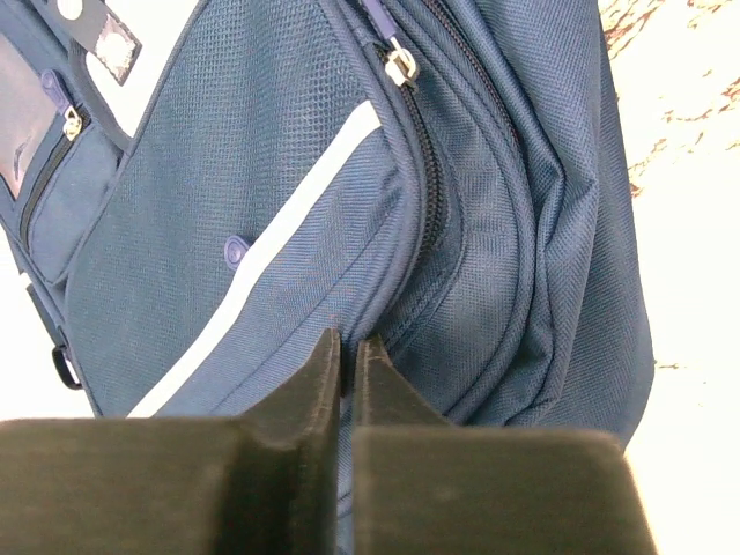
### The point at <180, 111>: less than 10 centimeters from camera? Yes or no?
no

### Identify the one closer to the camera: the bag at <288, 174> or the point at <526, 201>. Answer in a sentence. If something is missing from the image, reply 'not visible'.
The point at <526, 201> is closer.

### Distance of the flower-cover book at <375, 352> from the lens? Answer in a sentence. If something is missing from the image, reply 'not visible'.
not visible

